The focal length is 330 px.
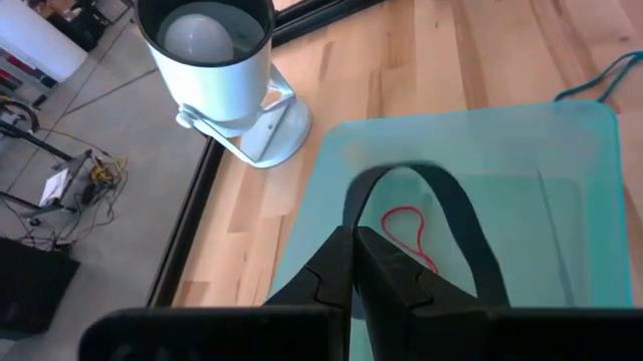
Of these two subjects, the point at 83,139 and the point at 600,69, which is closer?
the point at 600,69

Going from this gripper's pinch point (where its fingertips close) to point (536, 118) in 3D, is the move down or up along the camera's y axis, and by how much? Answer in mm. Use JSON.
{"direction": "up", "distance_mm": 59}

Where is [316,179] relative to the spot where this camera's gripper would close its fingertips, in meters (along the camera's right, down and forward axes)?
(-0.016, -0.022, 0.146)

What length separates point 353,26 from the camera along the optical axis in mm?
461

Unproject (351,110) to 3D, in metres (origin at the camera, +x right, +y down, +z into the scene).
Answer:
(0.031, -0.083, 0.372)

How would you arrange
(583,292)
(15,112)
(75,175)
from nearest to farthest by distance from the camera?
(583,292) < (75,175) < (15,112)

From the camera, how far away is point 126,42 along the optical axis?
4186 mm

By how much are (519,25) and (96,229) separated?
2.58 m

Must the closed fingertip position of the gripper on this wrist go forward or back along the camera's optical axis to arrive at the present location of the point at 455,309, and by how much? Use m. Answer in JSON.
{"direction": "back", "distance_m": 0.053}

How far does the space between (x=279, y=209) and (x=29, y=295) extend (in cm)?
227.0

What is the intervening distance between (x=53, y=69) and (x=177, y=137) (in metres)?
2.99

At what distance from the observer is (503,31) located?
32.2 cm

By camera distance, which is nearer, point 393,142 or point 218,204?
point 393,142

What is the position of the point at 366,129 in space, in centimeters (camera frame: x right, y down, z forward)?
(3.3, -4.3, 26.0)

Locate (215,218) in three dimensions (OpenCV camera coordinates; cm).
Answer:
(-13.1, 4.1, 39.0)

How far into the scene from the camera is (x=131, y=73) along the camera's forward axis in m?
3.50

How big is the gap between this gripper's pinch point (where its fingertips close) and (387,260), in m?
0.03

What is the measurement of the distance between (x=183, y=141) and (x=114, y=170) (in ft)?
2.42

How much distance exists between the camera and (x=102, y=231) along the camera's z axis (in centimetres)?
212.9

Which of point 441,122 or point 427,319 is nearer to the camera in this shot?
point 427,319

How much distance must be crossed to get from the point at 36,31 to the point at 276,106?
489.0 centimetres

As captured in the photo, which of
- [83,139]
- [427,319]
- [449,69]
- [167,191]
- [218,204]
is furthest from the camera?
[83,139]

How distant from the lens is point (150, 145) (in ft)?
8.00

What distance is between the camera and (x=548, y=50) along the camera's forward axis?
28.7cm

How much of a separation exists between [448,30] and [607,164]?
0.23 meters

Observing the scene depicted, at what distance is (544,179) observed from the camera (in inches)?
9.12

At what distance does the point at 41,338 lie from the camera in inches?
72.36
